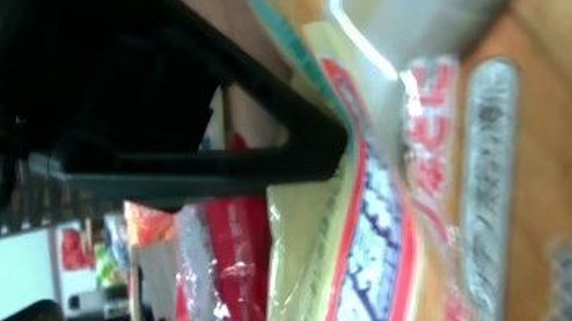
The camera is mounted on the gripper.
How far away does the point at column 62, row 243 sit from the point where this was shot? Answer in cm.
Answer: Depth: 226.8 centimetres.
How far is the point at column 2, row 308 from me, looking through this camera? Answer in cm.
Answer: The point at column 2, row 308 sits about 254.0 centimetres away.
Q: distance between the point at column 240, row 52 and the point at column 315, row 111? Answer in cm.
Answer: Best guess: 2.9 centimetres.
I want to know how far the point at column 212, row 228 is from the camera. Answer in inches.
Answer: Close to 8.9 inches.
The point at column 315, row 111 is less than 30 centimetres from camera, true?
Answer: yep
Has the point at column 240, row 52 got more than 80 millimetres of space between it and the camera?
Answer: yep
